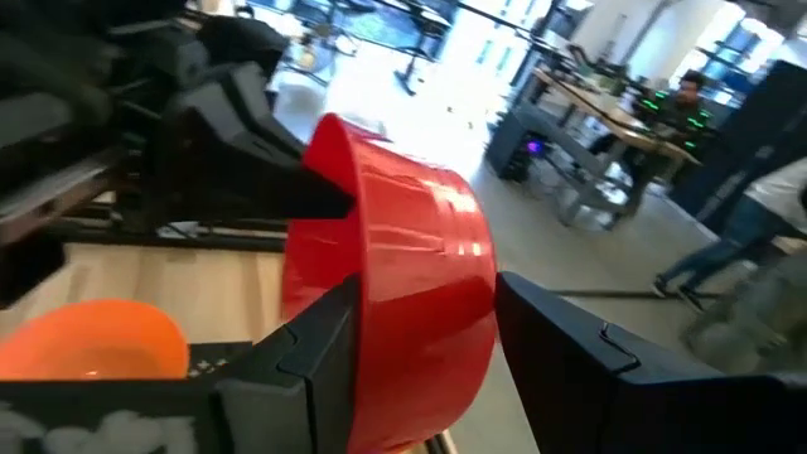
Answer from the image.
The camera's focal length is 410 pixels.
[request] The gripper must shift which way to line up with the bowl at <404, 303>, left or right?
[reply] I'm going with left.
